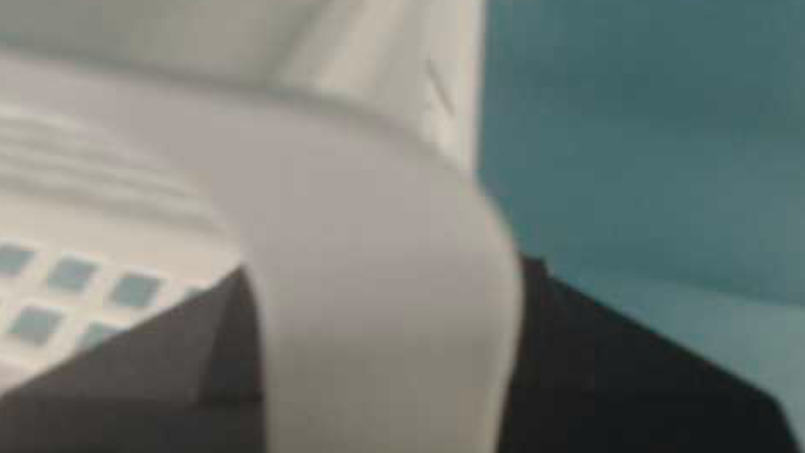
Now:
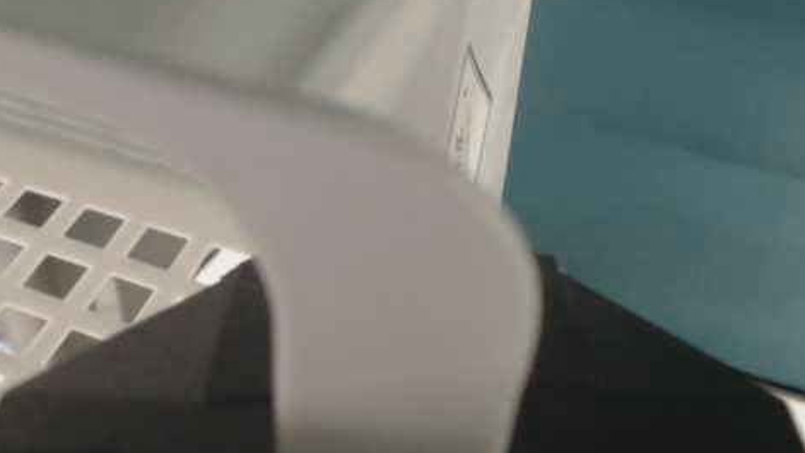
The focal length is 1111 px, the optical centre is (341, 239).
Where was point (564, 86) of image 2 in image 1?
[535, 221]
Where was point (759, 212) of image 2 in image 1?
[798, 354]
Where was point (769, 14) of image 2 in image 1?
[778, 128]
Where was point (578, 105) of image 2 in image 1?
[555, 242]
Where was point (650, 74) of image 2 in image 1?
[637, 204]
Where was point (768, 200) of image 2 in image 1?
out of view
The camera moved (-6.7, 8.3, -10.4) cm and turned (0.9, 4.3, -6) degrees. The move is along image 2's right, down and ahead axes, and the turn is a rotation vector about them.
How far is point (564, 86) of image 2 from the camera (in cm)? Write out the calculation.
Match in image 1: (535, 221)
Lens distortion: small
Without the rotation = (535, 221) rotated by (-0.9, -4.3, 6) degrees = (450, 254)
Disparity in y = 254 − 86 = 168 px
Pixels from centre = 254 − 239 = 15 px
Depth = (focal length × move down − pixels from centre × move ahead) / disparity = (1111 × 8.3 − 15 × (-10.4)) / 168 = (9221.3 − (-156)) / 168 = 9377.3 / 168 = 55.8 cm
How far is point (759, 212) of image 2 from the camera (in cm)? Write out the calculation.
Match in image 1: (798, 354)
Lens distortion: small
Without the rotation = (798, 354) rotated by (-0.9, -4.3, 6) degrees = (689, 410)
Disparity in y = 410 − 212 = 198 px
Pixels from centre = 410 − 239 = 171 px
Depth = (focal length × move down − pixels from centre × move ahead) / disparity = (1111 × 8.3 − 171 × (-10.4)) / 198 = (9221.3 − (-1778.4)) / 198 = 10999.7 / 198 = 55.6 cm
